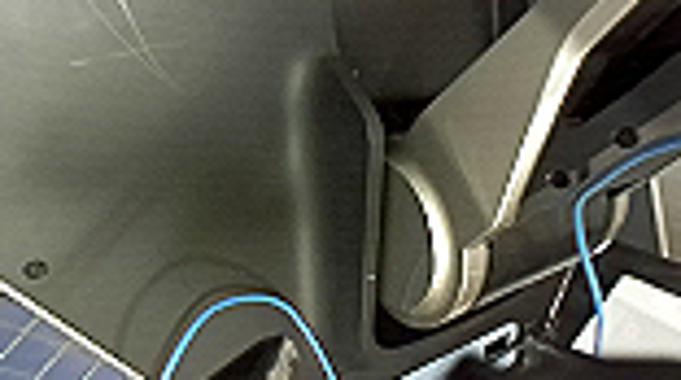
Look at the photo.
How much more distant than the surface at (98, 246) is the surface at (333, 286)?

My estimate is 7 cm.

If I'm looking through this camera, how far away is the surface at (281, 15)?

Approximately 23 cm.

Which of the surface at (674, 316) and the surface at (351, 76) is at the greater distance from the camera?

The surface at (674, 316) sits farther back.

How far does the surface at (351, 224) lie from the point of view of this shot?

That's 25 cm.

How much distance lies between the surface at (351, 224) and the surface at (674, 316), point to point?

Roughly 86 cm.

